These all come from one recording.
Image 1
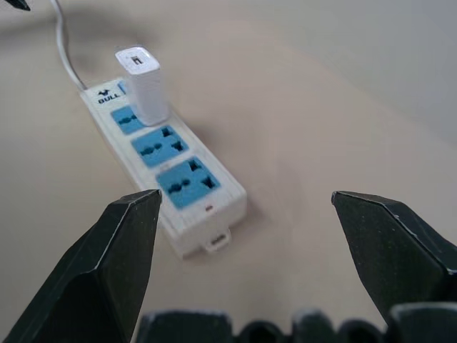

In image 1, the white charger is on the left.
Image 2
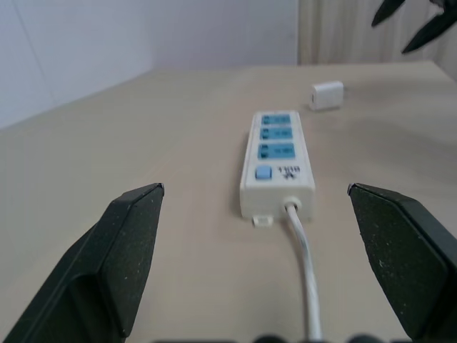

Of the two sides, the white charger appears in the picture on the right.
